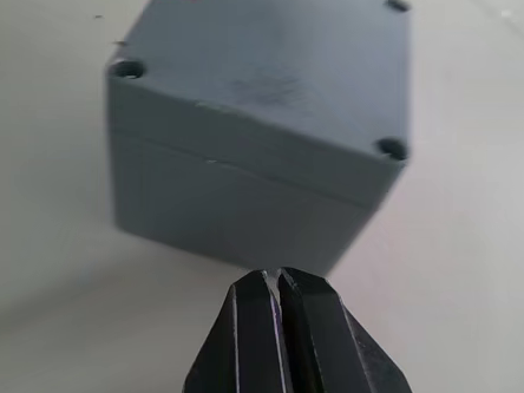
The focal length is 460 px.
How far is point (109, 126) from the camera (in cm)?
10.9
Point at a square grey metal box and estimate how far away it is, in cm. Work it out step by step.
Pixel: (259, 96)
Endpoints: (110, 129), (406, 129)
Span in the image = 406 − 110 = 296 px
True span ≈ 7.1 cm
Distance = focal length × true span ÷ span in the image = 460 × 7.1 ÷ 296 = 11.0 cm
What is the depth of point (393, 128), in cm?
10.8
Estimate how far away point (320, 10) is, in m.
0.131
